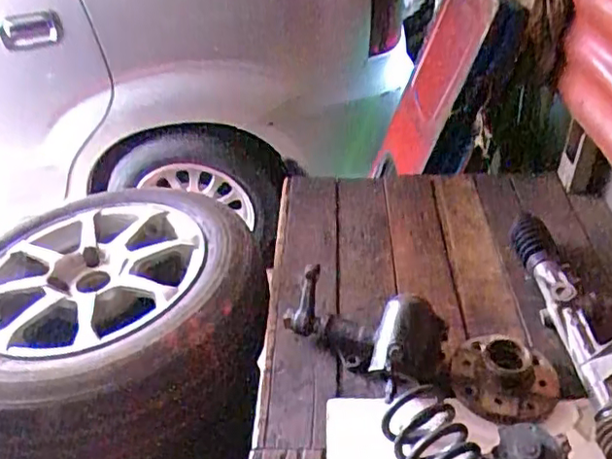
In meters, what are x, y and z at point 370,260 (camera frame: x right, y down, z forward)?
(0.122, 0.058, 1.156)

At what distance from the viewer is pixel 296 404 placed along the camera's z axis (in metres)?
0.884

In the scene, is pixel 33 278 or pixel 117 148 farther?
pixel 117 148

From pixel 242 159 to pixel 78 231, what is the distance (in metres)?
0.879

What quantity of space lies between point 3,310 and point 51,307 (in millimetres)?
82

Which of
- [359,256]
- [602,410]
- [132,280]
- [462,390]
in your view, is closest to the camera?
[602,410]

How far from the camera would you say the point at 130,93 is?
1825 millimetres

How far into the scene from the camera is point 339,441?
78.0 centimetres

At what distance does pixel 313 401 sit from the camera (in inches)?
34.87

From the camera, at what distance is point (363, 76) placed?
71.71 inches

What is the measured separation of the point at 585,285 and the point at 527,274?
96mm

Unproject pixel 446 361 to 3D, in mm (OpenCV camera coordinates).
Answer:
(199, 187, 869)

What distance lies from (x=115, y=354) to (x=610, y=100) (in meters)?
0.913

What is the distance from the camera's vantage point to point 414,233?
4.013 feet

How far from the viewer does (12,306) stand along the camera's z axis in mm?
1023

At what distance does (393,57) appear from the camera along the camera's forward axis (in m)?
1.834

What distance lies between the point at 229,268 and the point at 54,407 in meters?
0.338

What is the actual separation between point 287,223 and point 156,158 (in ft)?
3.184

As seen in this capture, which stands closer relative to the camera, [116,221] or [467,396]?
[467,396]

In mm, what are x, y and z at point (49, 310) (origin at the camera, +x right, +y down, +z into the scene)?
(-426, 134, 1014)

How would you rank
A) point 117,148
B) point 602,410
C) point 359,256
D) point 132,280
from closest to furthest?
point 602,410, point 132,280, point 359,256, point 117,148

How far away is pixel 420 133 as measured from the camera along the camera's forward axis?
1777mm

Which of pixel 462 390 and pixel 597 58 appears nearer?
pixel 462 390
